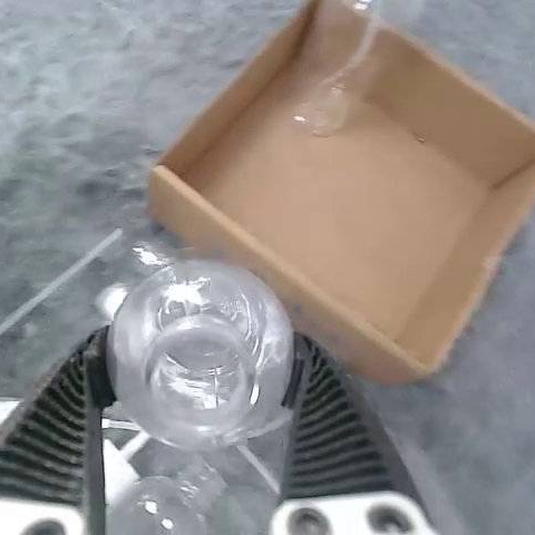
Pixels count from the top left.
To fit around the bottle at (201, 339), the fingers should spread 4.4 centimetres.
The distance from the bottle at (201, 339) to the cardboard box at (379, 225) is 23.2 centimetres.
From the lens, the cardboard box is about 31.9 centimetres away.
